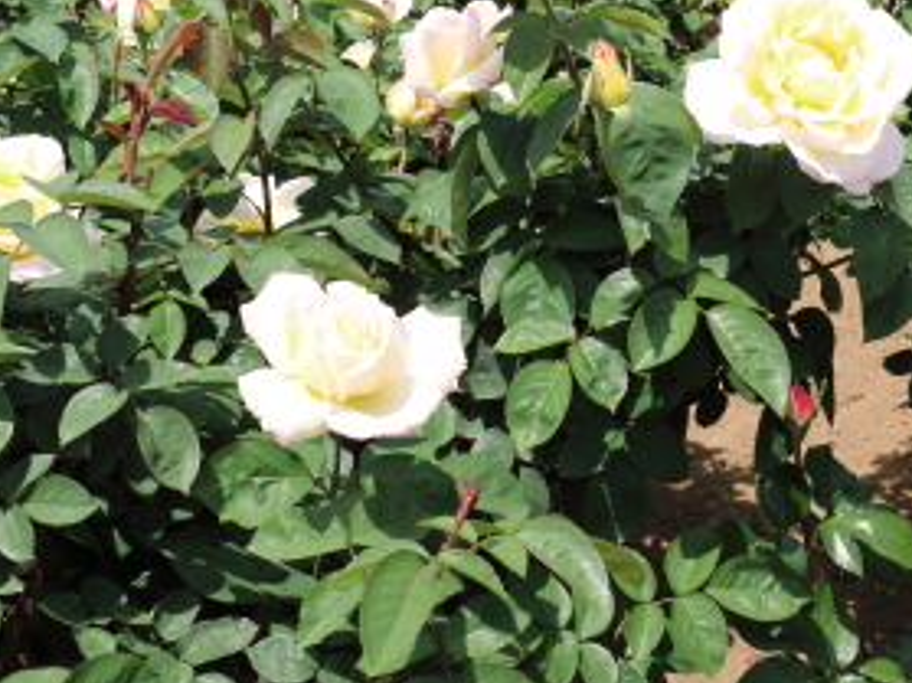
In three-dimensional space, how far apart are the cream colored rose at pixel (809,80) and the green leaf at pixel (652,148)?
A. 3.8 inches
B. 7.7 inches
A. 3.8 inches
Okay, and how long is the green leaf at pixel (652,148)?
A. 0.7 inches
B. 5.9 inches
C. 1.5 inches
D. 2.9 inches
D. 2.9 inches
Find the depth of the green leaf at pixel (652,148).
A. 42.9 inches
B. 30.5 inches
A. 42.9 inches
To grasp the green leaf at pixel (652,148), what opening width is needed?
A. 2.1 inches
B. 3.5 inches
A. 2.1 inches
